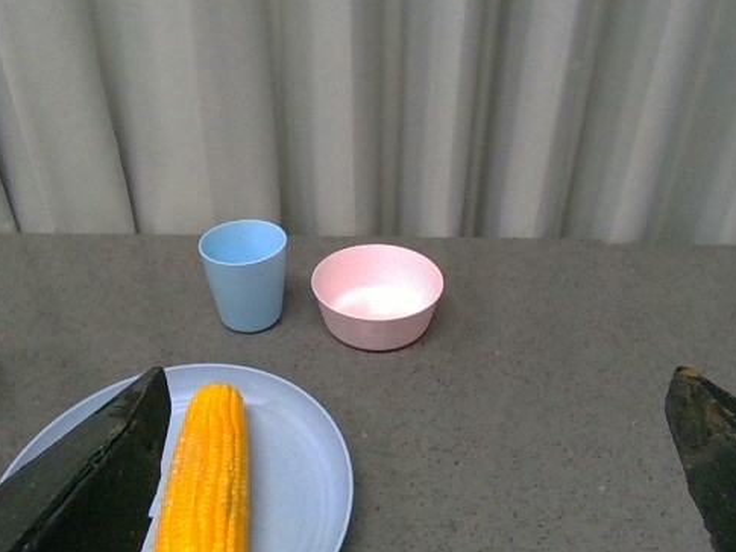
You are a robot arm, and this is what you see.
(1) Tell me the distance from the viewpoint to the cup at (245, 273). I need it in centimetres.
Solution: The camera is 51.0 cm from the cup at (245, 273).
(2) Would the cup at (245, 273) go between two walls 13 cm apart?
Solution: Yes
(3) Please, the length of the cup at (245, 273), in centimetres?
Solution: 10.5 cm end to end.
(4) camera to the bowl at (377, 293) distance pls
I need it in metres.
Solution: Around 0.601 m.
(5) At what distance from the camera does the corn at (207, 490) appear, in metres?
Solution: Estimated at 0.352 m.
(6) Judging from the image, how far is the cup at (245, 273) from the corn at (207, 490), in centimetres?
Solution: approx 19.9 cm
